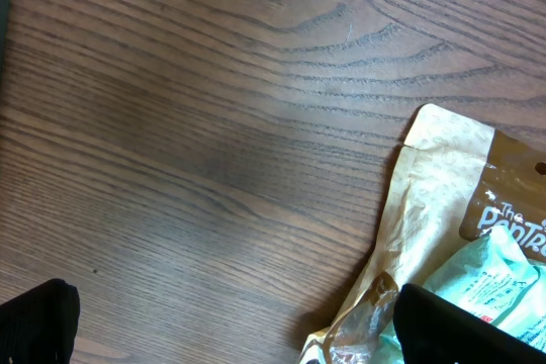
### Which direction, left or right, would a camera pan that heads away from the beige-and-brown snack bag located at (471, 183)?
Left.

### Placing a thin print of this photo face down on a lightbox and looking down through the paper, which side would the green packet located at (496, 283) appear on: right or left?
Left.

